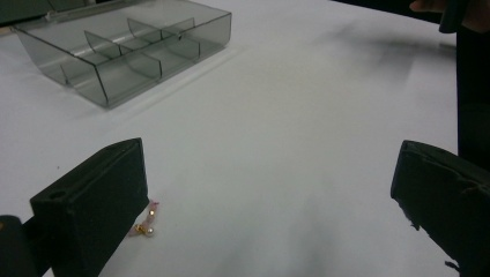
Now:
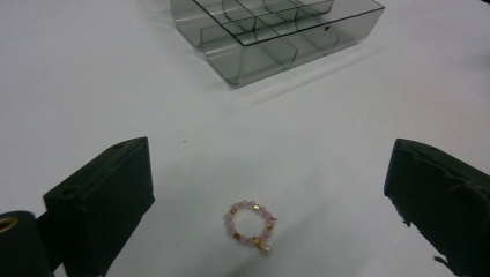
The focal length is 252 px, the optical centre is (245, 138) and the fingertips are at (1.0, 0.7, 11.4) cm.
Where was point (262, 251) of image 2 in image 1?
[146, 234]
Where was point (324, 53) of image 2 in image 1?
[194, 61]
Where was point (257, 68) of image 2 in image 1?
[129, 87]
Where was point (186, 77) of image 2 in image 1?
[58, 113]
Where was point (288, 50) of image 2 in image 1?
[154, 64]
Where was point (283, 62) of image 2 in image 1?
[155, 76]
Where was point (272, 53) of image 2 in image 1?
[141, 71]
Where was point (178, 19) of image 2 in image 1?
[41, 65]
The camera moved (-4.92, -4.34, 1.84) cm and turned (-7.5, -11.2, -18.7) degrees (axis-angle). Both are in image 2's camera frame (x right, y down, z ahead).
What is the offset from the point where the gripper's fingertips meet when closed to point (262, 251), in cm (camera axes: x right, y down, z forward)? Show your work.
In image 1: (146, 234)
Lens distortion: small
Corrected for the turn = (146, 234) rotated by (7.5, 11.2, 18.7) degrees = (183, 168)
Parallax in y = 168 - 251 = -83 px
Pixels from centre = 168 - 138 = 30 px
Depth = (focal length * move down - pixels from centre * move ahead) / parallax = (252 * (-4.34) - 30 * 1.84) / (-83) = (-1093.68 - 55.2) / (-83) = -1148.88 / (-83) = 13.8 cm
Right of the camera = (x - centre x) * depth / focal length = (262 - 245) * 13.8 / 252 = 0.9 cm
Down from the camera = (y - centre y) * depth / focal length = (251 - 138) * 13.8 / 252 = 6.2 cm
Offset = (right, down, depth) - fingertips = (0.9, 6.2, 13.8) - (1.0, 0.7, 11.4) = (-0.1, 5.5, 2.4) cm
If I closed now, would that point be between the fingertips? no
